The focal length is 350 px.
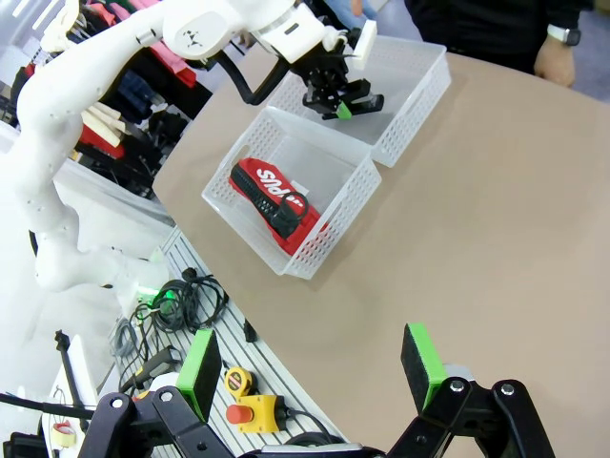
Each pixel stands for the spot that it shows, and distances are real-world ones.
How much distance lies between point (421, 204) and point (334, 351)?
238 millimetres

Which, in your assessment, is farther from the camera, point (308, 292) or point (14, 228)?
point (14, 228)

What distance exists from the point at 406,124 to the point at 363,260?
0.21 metres

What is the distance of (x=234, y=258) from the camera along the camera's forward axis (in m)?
0.64

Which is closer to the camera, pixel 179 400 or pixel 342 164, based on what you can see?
pixel 179 400

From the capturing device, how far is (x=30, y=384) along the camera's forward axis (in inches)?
64.06

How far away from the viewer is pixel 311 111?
0.67m

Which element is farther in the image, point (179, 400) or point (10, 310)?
point (10, 310)

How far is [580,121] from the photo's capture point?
0.36 metres

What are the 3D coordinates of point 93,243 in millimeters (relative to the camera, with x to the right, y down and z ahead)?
(-1229, 49, 1760)

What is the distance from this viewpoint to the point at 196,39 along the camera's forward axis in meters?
0.38

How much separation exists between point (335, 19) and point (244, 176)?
1781mm

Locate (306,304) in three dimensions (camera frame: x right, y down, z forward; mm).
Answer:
(1, 104, 517)

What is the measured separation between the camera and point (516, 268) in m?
0.36

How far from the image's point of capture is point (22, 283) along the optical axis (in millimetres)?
1457

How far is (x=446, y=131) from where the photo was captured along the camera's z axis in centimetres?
48.5

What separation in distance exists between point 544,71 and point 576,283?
40.3cm

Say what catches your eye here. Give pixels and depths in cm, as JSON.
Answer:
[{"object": "pouch", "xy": [271, 200], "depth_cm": 49.1}, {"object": "emergency-stop button", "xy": [249, 413], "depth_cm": 57.4}]
